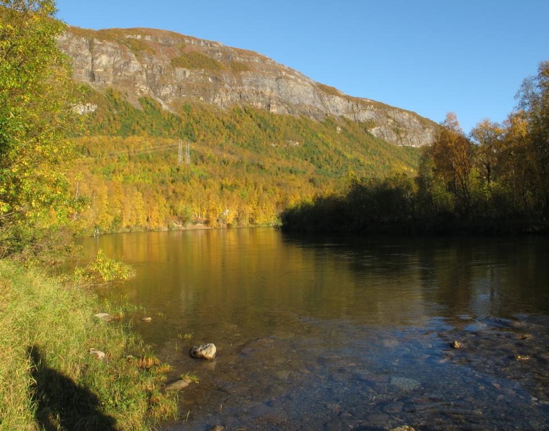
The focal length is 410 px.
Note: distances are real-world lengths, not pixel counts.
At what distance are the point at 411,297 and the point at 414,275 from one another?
22.1 ft

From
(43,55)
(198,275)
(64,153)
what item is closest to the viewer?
(43,55)

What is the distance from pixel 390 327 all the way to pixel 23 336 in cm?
1080

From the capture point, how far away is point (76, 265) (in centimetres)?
3025

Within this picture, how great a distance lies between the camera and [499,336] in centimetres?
1230

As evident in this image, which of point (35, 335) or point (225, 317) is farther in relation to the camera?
point (225, 317)

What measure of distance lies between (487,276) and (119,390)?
21.3 metres

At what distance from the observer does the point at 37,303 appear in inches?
424

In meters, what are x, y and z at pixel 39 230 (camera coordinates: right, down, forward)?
(-10.81, 0.68, 18.84)

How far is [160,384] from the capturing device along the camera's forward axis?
928cm

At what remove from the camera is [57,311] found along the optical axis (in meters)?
11.2

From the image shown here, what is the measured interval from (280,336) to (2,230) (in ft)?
36.2

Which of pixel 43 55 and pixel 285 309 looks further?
pixel 285 309

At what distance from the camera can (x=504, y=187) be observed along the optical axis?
166 ft

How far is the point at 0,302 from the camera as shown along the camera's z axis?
28.8 feet

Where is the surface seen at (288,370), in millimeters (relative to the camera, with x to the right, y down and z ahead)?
(364, 3931, 10406)

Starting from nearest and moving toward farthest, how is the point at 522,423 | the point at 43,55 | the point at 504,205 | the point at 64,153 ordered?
the point at 522,423, the point at 43,55, the point at 64,153, the point at 504,205

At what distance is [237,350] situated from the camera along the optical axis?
1204 cm

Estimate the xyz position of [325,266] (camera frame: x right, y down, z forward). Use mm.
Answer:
(3938, 3938, 31391)

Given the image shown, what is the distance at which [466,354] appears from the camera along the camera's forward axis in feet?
36.0

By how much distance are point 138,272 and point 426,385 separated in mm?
24930

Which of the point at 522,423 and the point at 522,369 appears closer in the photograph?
the point at 522,423

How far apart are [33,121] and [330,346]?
40.5ft
